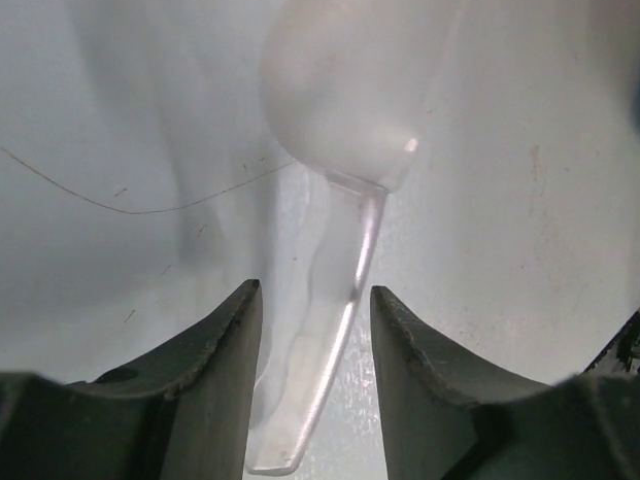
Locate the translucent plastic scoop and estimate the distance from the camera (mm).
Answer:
(345, 87), 173 mm

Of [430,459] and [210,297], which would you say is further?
[210,297]

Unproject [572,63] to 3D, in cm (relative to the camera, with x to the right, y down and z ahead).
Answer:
(16.5, -11.6, 28.7)

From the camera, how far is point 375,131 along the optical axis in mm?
189

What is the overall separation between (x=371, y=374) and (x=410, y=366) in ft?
0.495

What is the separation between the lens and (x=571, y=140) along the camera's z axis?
31.2cm

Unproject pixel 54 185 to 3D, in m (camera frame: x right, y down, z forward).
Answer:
(-0.071, -0.014, 0.118)

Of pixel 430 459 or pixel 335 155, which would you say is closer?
pixel 430 459

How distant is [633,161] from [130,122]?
17.51 inches

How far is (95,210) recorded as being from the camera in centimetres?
12.6

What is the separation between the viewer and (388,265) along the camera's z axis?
8.47 inches

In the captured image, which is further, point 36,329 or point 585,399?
point 36,329

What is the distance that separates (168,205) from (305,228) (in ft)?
0.186

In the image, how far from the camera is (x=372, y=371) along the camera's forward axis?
8.92 inches

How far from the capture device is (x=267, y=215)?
164mm

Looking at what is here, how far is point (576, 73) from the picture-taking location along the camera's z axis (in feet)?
0.961

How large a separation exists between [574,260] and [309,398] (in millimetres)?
282

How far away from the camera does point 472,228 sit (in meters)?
0.255
